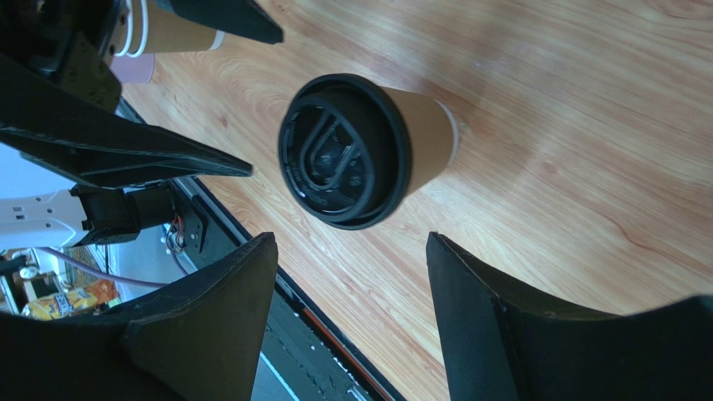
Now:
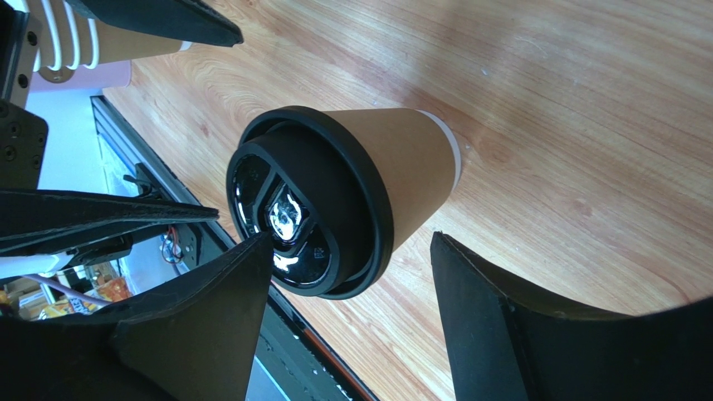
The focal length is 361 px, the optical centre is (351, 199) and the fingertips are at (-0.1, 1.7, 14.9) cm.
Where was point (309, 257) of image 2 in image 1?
[346, 185]
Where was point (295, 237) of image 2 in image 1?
[334, 173]
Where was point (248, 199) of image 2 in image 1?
[297, 144]
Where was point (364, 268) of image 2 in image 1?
[382, 205]
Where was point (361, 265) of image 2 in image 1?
[381, 202]
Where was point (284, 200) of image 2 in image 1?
[329, 142]
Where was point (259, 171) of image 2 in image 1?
[311, 119]
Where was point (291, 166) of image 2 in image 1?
[345, 111]
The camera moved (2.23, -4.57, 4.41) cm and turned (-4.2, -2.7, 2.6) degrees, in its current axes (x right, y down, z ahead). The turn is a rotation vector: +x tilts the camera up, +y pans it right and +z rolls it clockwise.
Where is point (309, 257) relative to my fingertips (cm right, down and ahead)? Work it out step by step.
In image 1: (346, 185)
Lens distortion: small
Without the rotation = (346, 185) rotated by (4.2, 2.7, -2.6) degrees = (362, 158)
Disparity in y = 158 - 257 = -99 px
Pixels from centre = 158 - 199 = -41 px
Depth = (focal length * move down - pixels from centre * move ahead) / disparity = (361 * (-4.57) - (-41) * 4.41) / (-99) = (-1649.77 - (-180.81)) / (-99) = -1468.96 / (-99) = 14.8 cm
Right of the camera = (x - centre x) * depth / focal length = (309 - 351) * 14.8 / 361 = -1.7 cm
Down from the camera = (y - centre y) * depth / focal length = (257 - 199) * 14.8 / 361 = 2.4 cm
Offset = (right, down, depth) - fingertips = (-1.7, 2.4, 14.8) - (-0.1, 1.7, 14.9) = (-1.6, 0.7, -0.1) cm
Would the fingertips close on that exact spot? yes
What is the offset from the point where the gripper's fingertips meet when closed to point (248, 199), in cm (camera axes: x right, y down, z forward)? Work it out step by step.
In image 1: (297, 144)
Lens distortion: small
Without the rotation = (297, 144) rotated by (4.2, 2.7, -2.6) degrees = (311, 119)
Disparity in y = 119 - 199 = -80 px
Pixels from centre = 119 - 199 = -80 px
Depth = (focal length * move down - pixels from centre * move ahead) / disparity = (361 * (-4.57) - (-80) * 4.41) / (-80) = (-1649.77 - (-352.8)) / (-80) = -1296.97 / (-80) = 16.2 cm
Right of the camera = (x - centre x) * depth / focal length = (248 - 351) * 16.2 / 361 = -4.6 cm
Down from the camera = (y - centre y) * depth / focal length = (199 - 199) * 16.2 / 361 = 0.0 cm
Offset = (right, down, depth) - fingertips = (-4.6, 0.0, 16.2) - (-0.1, 1.7, 14.9) = (-4.5, -1.7, 1.3) cm
Would the fingertips close on that exact spot? no
